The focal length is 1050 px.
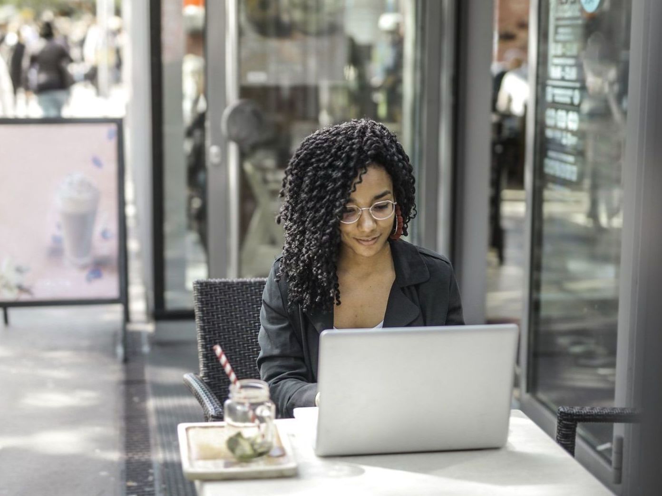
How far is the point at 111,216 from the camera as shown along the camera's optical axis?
558 cm

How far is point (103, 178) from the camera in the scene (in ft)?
18.2

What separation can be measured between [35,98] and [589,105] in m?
9.49

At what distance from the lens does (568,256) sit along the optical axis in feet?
13.5

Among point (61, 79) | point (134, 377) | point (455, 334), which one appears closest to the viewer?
point (455, 334)

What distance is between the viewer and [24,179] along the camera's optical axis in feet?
17.9

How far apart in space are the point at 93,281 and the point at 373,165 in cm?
335

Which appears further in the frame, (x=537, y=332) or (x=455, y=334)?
(x=537, y=332)

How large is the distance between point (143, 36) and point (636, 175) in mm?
3430

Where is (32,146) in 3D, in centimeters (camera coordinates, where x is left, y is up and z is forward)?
(155, 53, 545)

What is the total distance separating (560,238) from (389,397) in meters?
2.34

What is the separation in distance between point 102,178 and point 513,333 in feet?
12.9

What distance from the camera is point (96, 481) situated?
12.4 ft

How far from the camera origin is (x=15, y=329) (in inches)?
236

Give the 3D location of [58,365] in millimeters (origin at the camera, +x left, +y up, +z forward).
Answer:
(1368, -592, 5281)

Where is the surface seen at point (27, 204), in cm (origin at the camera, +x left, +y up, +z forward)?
(158, 23, 546)

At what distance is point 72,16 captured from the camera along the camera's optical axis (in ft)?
116

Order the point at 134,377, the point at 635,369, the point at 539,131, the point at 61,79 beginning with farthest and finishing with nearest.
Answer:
1. the point at 61,79
2. the point at 134,377
3. the point at 539,131
4. the point at 635,369

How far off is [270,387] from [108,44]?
18.2 meters

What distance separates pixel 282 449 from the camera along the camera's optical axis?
1997 millimetres

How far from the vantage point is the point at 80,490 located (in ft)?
12.2

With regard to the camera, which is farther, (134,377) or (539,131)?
(134,377)

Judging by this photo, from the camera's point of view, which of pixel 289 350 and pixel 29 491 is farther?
pixel 29 491
